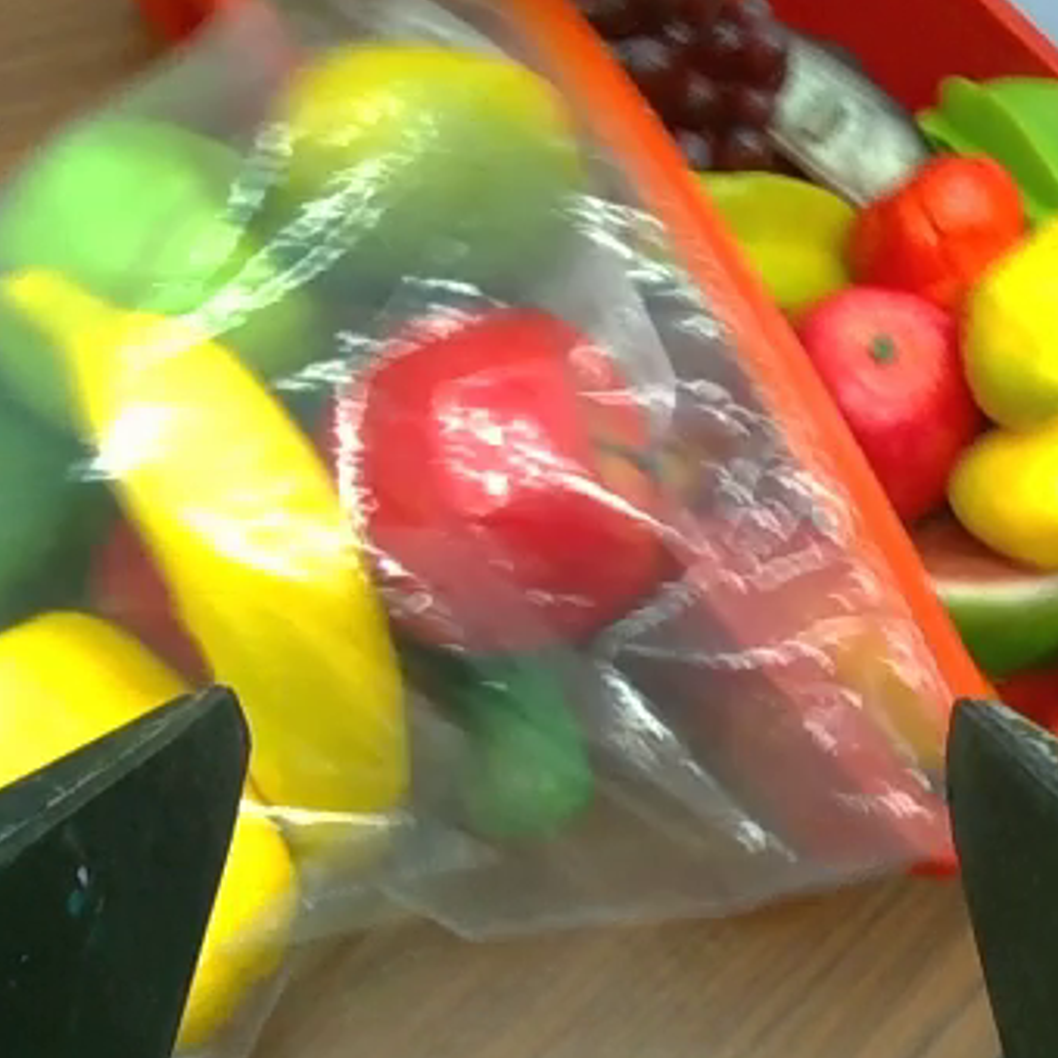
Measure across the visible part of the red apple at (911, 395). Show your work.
True span: about 6.2 cm
Endpoints: (853, 290), (950, 465)
Span in pixels = sqrt((950 - 853)^2 + (465 - 290)^2) = 200 px
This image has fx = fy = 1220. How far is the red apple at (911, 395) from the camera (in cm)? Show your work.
Distance from the camera = focal length * true span / span in pixels = 1220 * 6.2 / 200 = 37.8 cm
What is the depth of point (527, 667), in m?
0.249
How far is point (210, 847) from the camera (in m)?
0.135
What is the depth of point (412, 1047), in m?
0.303
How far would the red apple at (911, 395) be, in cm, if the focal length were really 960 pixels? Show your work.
Distance from the camera = focal length * true span / span in pixels = 960 * 6.2 / 200 = 29.8 cm
